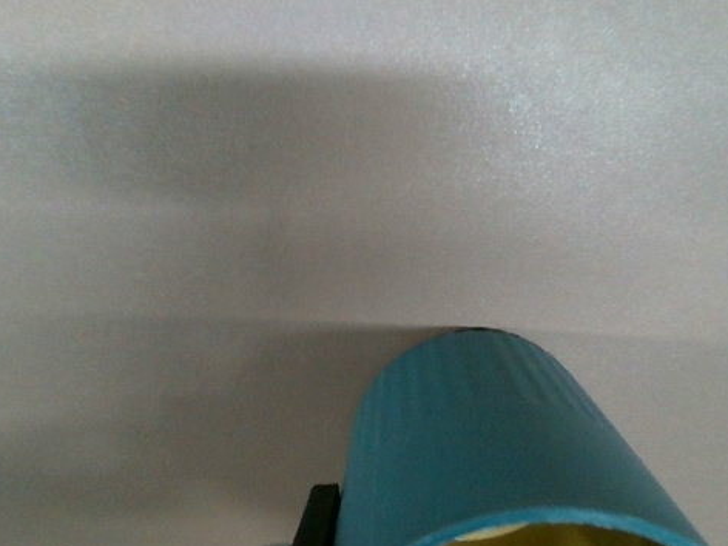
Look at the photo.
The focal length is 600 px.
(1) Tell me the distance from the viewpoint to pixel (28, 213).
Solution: That's 0.169 m.
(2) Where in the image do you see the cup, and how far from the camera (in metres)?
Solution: (505, 466), 0.100 m
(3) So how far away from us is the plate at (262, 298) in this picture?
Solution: This image doesn't seem to have a plate in it.
